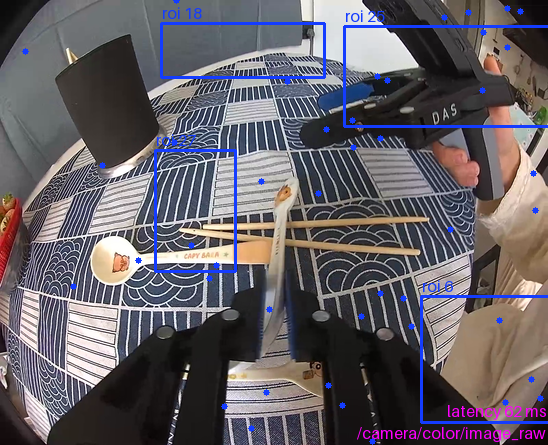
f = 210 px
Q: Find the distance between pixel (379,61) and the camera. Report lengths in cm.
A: 54.9
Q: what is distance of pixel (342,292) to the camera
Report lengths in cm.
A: 12.9
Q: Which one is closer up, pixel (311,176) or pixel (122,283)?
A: pixel (122,283)
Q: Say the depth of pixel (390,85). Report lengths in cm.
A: 13.3
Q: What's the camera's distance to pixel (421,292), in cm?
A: 12.3
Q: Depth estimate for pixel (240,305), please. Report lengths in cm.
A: 8.7
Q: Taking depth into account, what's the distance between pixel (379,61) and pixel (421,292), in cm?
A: 84.5
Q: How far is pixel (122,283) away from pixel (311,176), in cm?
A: 19.1
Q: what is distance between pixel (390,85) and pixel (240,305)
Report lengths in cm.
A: 19.9
